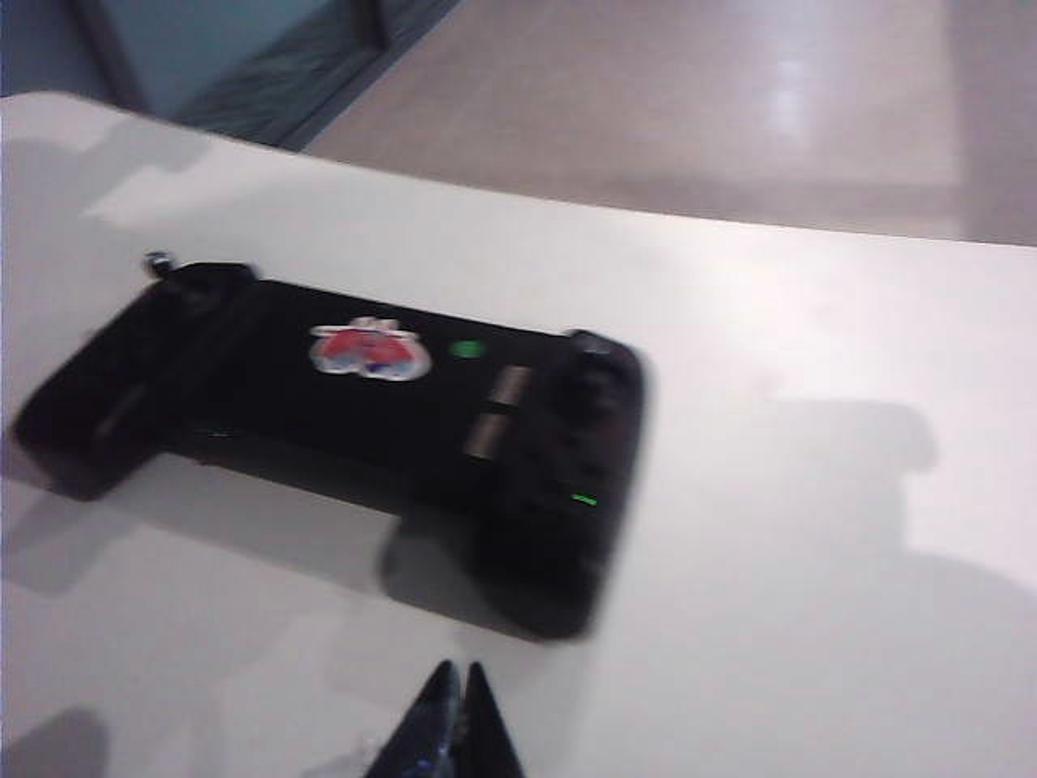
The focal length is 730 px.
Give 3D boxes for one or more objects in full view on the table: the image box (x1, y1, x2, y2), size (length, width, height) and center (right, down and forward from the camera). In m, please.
- black game controller: [15, 253, 643, 637], [0.207, 0.106, 0.041], [-0.059, 0.012, 0.272] m

